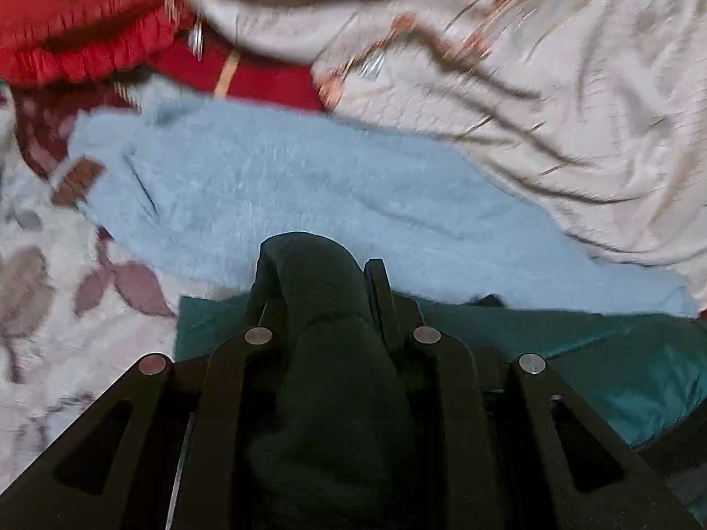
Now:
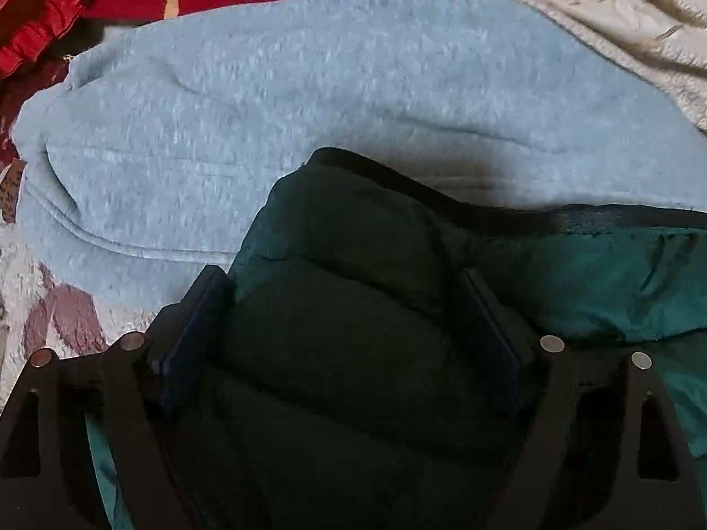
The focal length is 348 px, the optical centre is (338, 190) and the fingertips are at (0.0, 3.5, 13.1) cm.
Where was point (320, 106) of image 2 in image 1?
[327, 187]
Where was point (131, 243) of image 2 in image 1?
[201, 242]
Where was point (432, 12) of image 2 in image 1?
[398, 147]
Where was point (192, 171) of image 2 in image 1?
[247, 208]
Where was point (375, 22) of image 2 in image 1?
[364, 146]
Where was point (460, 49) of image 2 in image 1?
[409, 171]
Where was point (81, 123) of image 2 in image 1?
[173, 154]
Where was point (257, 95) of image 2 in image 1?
[292, 172]
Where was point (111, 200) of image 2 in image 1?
[191, 212]
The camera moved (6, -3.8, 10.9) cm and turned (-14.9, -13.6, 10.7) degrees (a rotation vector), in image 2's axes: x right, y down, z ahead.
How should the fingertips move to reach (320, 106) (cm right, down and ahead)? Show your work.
Match in image 1: (327, 187)
Lens distortion: small
With the camera's turn undone = (327, 187) rotated by (14.9, 13.6, -10.7) degrees = (403, 87)
Disparity in x = 403 - 320 = 83 px
Pixels from centre = 403 - 338 = 65 px
Depth = (focal length · move right - pixels from centre · move ahead) / disparity = (348 · 6 - 65 · 10.9) / 83 = (2088 - 708.5) / 83 = 1379.5 / 83 = 16.6 cm
Right of the camera = (x - centre x) · depth / focal length = (320 - 338) · 16.6 / 348 = -0.9 cm
Down from the camera = (y - centre y) · depth / focal length = (106 - 190) · 16.6 / 348 = -4.0 cm
From the fingertips = (right, down, depth) - fingertips = (-0.9, -4.0, 16.6) - (0.0, 3.5, 13.1) = (-0.9, -7.5, 3.5) cm
Would the fingertips close on that exact spot? no
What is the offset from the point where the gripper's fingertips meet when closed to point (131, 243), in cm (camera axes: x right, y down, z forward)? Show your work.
Match in image 1: (201, 242)
Lens distortion: too large to triangulate
Depth ≈ 13.7 cm
Right of the camera ≈ -9.4 cm
Down from the camera ≈ 2.4 cm
From the fingertips = (right, down, depth) - fingertips = (-9.4, 2.4, 13.7) - (0.0, 3.5, 13.1) = (-9.4, -1.1, 0.6) cm
Would the fingertips close on that exact spot? no
